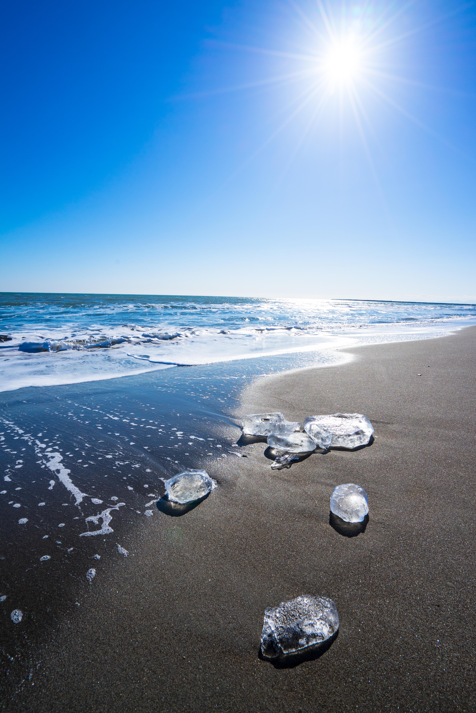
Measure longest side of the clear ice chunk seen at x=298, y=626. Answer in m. 0.27 m
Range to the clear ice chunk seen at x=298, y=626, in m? 1.21 m
